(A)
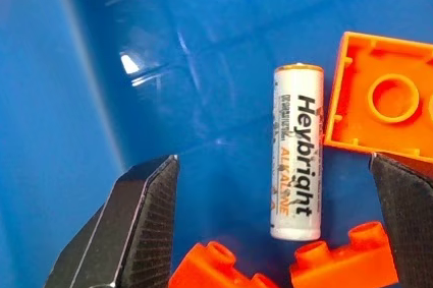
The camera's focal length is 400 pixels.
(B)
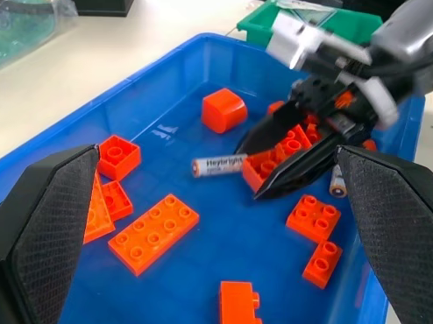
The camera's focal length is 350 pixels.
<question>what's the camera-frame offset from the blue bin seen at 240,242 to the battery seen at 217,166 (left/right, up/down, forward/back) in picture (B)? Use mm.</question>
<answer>13 millimetres to the left, 48 millimetres up, 41 millimetres forward</answer>
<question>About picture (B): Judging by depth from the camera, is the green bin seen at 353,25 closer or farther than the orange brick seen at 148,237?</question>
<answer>Farther</answer>
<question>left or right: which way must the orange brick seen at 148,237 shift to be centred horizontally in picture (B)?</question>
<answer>Right</answer>
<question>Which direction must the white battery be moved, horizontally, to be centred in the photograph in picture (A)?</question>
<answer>Left</answer>
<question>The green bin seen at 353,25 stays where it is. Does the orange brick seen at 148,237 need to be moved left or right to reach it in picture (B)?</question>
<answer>Right</answer>
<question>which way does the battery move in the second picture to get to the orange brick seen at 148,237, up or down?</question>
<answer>Down</answer>
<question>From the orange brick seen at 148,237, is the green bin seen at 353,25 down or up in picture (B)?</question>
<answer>Up</answer>
